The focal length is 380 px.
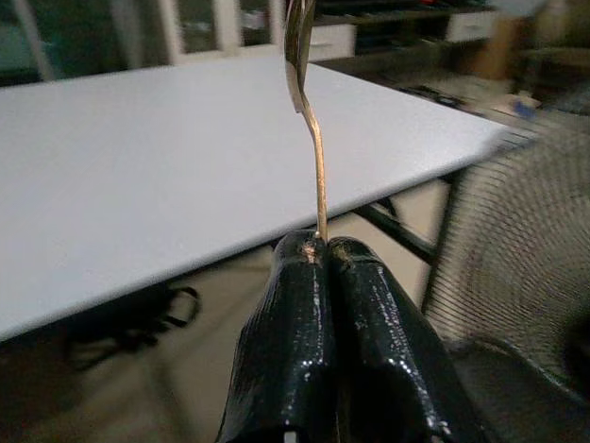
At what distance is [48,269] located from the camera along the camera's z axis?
26.7 centimetres

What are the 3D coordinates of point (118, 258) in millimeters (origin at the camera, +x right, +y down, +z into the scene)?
(-128, 27, 277)

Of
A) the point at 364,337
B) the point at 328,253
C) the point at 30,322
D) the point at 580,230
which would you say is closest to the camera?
the point at 364,337

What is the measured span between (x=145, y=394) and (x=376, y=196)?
75.7 centimetres

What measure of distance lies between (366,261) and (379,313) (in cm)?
1.6

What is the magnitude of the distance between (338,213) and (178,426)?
2.252ft

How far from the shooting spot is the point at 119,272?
265 millimetres

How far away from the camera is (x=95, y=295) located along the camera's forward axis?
0.247m

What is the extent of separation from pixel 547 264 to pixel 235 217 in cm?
29.9

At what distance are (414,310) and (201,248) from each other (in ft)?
0.784

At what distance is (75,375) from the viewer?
894 mm

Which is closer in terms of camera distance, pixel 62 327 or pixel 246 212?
pixel 62 327

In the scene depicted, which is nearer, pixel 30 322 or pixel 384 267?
pixel 384 267

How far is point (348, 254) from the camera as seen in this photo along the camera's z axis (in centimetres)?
8.1

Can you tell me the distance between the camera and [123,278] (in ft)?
0.855

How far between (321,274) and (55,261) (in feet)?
0.887

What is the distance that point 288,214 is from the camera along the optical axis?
322 mm

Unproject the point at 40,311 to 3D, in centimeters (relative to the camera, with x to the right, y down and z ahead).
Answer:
(-15.8, 5.6, 23.6)

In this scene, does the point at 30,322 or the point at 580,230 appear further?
the point at 580,230

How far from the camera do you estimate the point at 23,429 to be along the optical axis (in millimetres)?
807

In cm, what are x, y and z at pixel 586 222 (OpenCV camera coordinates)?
(25.7, 0.1, 33.7)

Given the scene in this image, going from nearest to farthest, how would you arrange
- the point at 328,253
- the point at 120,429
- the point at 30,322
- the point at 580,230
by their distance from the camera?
the point at 328,253 → the point at 30,322 → the point at 580,230 → the point at 120,429

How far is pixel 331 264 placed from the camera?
82 millimetres
